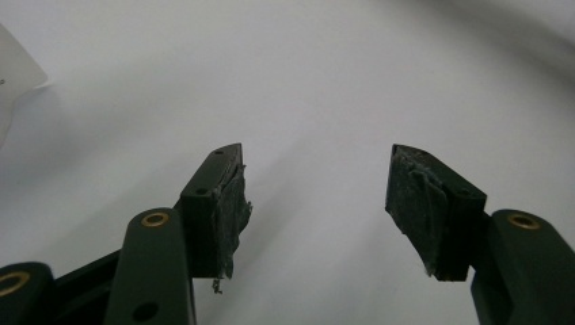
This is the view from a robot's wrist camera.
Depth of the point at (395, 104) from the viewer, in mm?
202 mm

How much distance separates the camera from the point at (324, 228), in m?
0.148 m

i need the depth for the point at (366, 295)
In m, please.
0.137 m

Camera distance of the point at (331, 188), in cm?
15.9 cm

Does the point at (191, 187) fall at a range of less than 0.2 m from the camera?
Yes

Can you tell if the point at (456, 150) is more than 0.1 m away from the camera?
Yes

